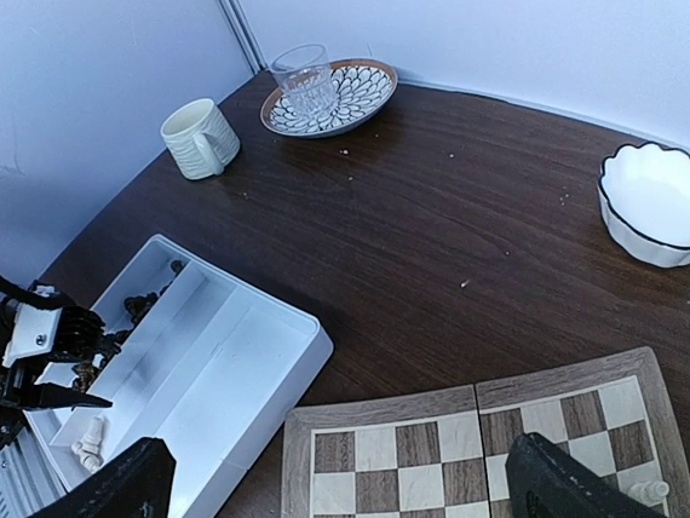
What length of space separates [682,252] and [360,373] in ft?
0.964

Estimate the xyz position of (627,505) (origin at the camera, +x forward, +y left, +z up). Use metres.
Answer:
(0.055, -0.054, -0.047)

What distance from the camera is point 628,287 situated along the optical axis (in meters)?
0.302

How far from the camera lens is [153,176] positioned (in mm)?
637

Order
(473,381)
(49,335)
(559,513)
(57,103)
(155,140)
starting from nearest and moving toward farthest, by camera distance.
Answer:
(559,513)
(49,335)
(473,381)
(57,103)
(155,140)

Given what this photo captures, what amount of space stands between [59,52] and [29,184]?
0.230m

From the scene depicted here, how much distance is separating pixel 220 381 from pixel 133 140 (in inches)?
21.43

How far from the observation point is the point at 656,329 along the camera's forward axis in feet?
0.891

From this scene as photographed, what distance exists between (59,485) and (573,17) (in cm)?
78.2

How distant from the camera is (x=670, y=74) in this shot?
337 mm

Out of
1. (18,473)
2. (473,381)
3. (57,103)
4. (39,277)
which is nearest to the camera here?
(473,381)

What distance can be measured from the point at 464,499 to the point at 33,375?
0.315 m

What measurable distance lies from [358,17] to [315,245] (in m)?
0.399

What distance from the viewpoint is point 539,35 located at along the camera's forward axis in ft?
1.381

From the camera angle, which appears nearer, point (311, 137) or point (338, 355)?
point (338, 355)

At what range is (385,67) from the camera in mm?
566

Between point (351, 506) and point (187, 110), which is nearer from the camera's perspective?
point (351, 506)

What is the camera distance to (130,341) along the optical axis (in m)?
0.381

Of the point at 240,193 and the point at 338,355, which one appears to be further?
the point at 240,193

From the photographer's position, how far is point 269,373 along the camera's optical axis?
13.76 inches

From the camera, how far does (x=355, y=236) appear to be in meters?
0.426

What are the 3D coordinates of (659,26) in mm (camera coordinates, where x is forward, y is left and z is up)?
(308, -348, 252)

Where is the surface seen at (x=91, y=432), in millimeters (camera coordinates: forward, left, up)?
(341, 259, -181)
